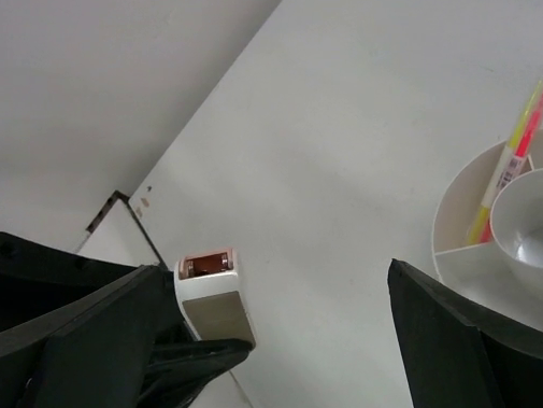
the organizer at (460, 209) side relative to gripper (left/right) = right
remaining end effector advance to the organizer at (460, 209) (centimetres) = 12.5
